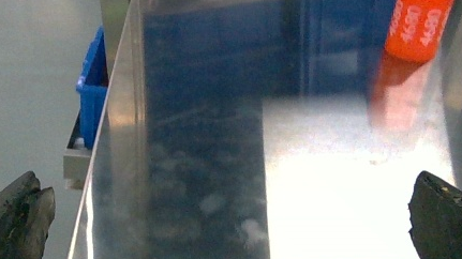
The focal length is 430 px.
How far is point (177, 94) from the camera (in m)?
0.36
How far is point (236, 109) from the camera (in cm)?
34.5
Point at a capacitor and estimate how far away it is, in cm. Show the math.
Location: (422, 11)
Opposite edges: (395, 4), (445, 18)
Size in the image = sqrt((445 - 395)^2 + (18 - 4)^2) = 52 px
Real size ≈ 4.5 cm
Depth = focal length * real size / size in the image = 430 * 4.5 / 52 = 37.2 cm
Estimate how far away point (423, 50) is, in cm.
41.0
